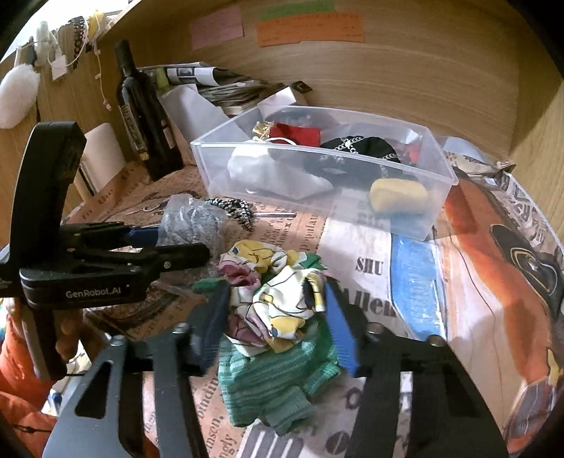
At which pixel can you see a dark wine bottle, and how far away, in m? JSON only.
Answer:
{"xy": [141, 113], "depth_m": 0.276}

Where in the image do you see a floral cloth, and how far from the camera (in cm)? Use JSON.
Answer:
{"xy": [279, 292], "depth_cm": 10.8}

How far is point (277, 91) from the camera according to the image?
1.048ft

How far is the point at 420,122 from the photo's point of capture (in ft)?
0.957

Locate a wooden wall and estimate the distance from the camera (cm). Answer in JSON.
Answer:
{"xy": [388, 78], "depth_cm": 26.8}

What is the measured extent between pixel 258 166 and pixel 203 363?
0.177 metres

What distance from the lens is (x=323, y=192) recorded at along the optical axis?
0.628 ft

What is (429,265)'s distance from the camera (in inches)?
5.94

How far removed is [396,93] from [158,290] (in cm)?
44.5

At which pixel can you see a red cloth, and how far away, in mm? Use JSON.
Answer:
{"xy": [296, 134], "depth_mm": 280}

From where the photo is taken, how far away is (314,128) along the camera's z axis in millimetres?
289

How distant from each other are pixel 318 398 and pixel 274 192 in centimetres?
18.4

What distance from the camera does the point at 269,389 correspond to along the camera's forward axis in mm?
86

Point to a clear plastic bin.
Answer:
[212, 166]

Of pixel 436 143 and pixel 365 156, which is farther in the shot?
pixel 436 143

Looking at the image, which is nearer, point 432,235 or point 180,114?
point 432,235

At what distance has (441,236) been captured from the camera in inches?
6.85

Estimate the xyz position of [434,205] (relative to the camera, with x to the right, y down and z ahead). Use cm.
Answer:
(13.2, -2.4, 14.6)

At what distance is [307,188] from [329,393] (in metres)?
0.165

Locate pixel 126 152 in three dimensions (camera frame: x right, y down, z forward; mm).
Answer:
(-304, -164, 341)

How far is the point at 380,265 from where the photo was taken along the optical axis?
0.161 metres
